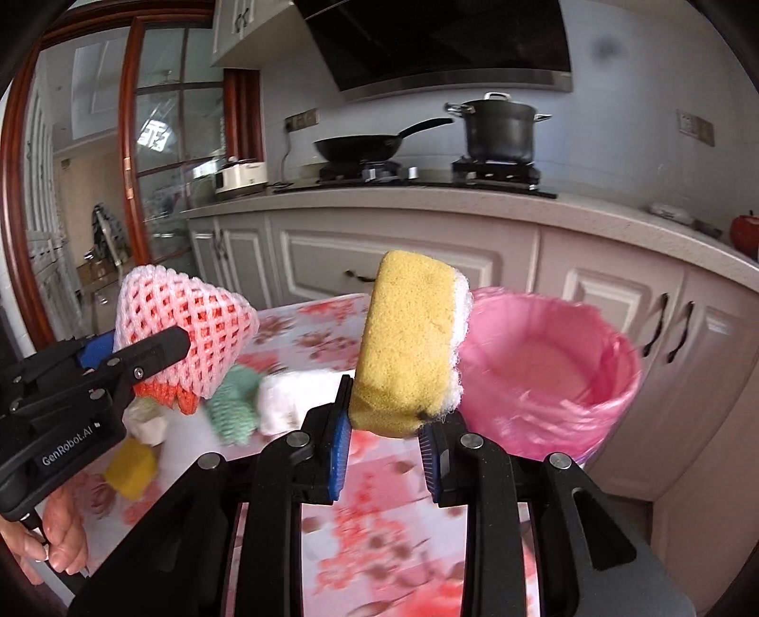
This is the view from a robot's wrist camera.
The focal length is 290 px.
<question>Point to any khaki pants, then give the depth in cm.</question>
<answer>not in the image</answer>
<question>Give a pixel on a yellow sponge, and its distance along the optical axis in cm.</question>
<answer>(x=408, y=347), 9.5 cm</answer>
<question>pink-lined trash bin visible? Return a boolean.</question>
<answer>true</answer>
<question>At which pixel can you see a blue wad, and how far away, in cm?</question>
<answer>can't see any blue wad</answer>
